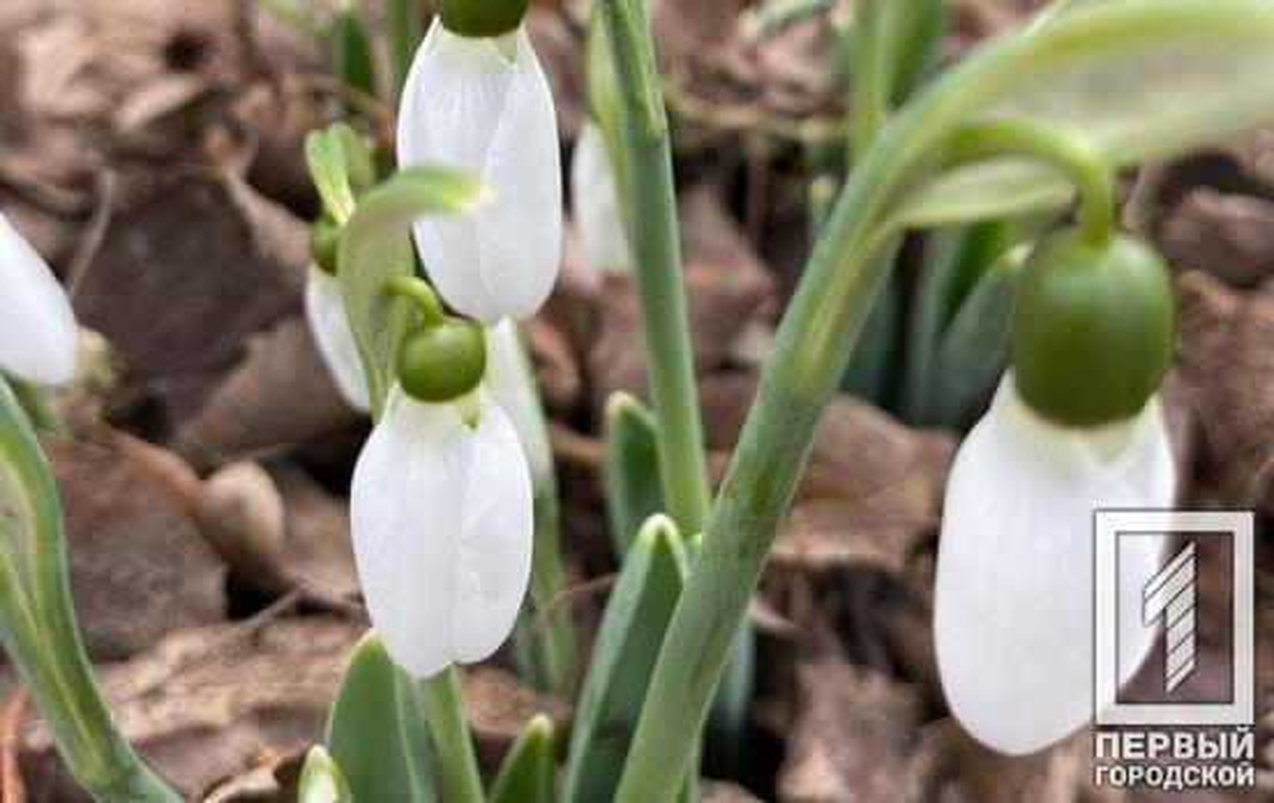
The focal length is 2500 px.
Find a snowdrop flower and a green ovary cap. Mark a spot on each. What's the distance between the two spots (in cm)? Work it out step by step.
Snowdrop flower: at (1055, 494), depth ≈ 11.5 cm
Green ovary cap: at (1092, 328), depth ≈ 11.1 cm
Difference across the image ≈ 0.8 cm
Depth difference = 11.5 - 11.1 = 0.4 cm
Distance = sqrt(difference across the image^2 + depth difference^2) = sqrt(0.8^2 + 0.4^2) = 0.9 cm
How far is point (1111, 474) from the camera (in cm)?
11.5
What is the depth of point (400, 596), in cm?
12.9
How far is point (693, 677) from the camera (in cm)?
13.7
